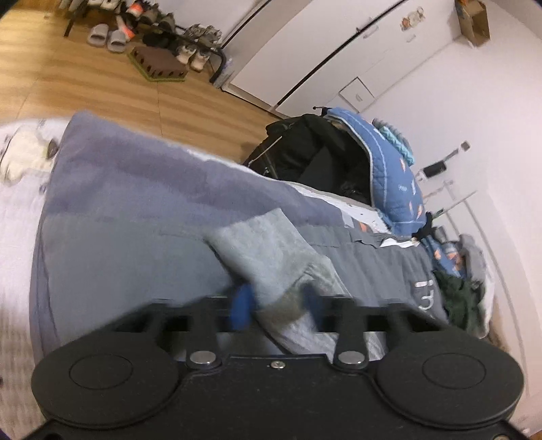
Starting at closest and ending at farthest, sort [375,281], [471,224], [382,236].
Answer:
[375,281] → [382,236] → [471,224]

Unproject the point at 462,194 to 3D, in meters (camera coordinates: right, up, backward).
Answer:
(1.311, 0.210, -1.454)

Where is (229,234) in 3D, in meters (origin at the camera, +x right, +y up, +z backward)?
(-0.034, -0.007, -0.177)

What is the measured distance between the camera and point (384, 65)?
1.550 meters

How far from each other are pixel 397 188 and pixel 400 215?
0.080 m

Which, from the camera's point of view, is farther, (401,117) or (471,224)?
(401,117)

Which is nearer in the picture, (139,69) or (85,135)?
(85,135)

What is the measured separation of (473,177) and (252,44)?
1.723 m

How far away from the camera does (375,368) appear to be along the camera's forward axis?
0.054 metres

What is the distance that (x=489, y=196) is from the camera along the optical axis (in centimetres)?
130.7

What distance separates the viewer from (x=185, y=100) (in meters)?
1.108

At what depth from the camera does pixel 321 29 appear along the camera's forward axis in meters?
1.149

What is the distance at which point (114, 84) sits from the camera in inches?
31.82

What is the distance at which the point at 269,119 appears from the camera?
162.4 centimetres

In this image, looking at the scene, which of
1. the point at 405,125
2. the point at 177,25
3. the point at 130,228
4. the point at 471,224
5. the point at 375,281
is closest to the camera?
the point at 130,228

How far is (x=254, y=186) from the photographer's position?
0.237 meters

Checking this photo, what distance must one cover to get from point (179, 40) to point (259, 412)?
5.472 feet

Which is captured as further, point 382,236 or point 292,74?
point 292,74

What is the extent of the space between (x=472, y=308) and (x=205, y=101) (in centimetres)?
156.1

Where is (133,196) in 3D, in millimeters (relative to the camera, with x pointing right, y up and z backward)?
(-97, 19, -150)

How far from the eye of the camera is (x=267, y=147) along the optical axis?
35.13 inches

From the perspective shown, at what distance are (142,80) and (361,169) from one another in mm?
1070

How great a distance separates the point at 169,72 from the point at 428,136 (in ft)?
5.994
